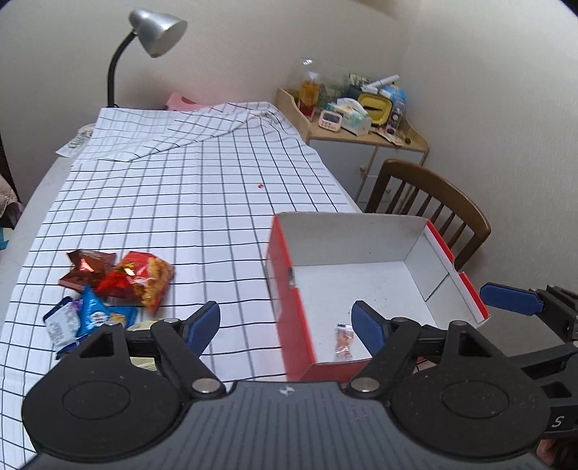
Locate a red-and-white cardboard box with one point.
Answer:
[289, 300]

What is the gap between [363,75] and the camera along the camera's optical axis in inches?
41.35

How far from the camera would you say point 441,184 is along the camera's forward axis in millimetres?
813

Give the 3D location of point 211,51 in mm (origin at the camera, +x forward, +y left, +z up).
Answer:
(805, 281, 710)

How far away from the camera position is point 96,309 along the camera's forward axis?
10.25 inches

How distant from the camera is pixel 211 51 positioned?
80.5cm

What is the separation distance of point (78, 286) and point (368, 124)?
1011mm

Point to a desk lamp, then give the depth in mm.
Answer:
(145, 43), 509 mm

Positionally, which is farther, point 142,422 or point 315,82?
point 315,82

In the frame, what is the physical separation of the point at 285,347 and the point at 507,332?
96.2 cm

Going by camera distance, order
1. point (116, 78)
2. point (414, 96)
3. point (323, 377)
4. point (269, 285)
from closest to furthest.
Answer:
point (323, 377)
point (269, 285)
point (116, 78)
point (414, 96)

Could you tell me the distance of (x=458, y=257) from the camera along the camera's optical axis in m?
0.830

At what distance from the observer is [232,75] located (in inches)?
35.56

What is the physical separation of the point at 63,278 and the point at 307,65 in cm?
100.1

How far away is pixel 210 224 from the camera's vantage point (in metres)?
0.489

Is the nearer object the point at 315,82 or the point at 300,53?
the point at 315,82

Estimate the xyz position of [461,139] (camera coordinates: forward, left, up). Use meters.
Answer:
(0.870, -0.708, 0.410)

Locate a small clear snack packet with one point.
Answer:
(343, 340)

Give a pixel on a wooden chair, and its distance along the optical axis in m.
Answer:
[446,188], 0.806 m

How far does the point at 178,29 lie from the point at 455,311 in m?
0.917

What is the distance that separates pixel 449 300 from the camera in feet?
1.242
